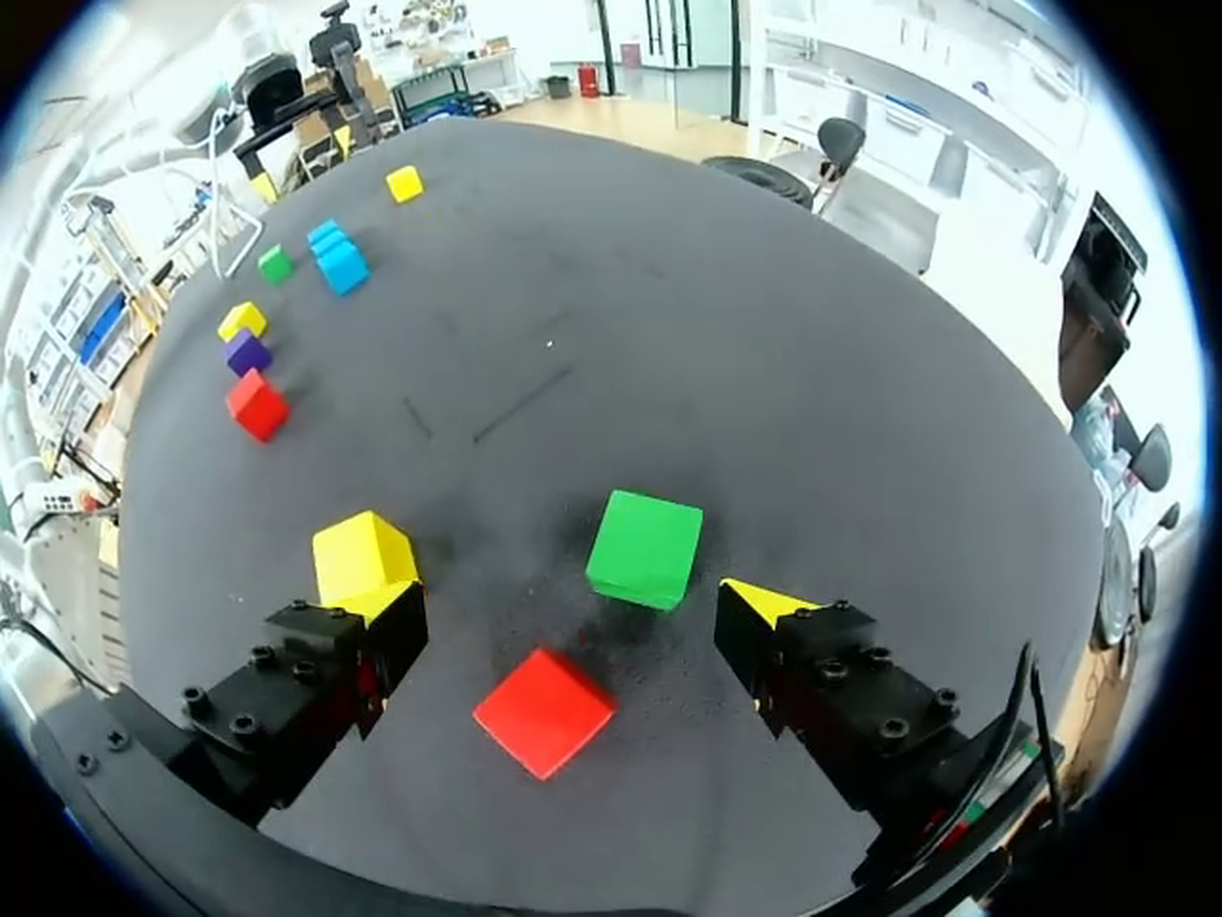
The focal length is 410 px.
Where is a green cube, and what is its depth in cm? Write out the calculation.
Location: (648, 547)
Opposite edges: (596, 539), (693, 563)
Span in the image = √((693 - 596)² + (563 - 539)²) = 100 px
Actual span ≈ 2.9 cm
Depth = focal length · actual span / span in the image = 410 · 2.9 / 100 = 11.9 cm
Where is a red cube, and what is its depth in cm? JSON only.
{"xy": [545, 713], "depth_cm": 9.3}
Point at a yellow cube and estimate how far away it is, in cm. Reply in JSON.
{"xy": [365, 554], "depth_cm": 12.2}
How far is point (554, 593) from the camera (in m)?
0.138
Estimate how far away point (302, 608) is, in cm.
6.8
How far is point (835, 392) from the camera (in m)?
0.169
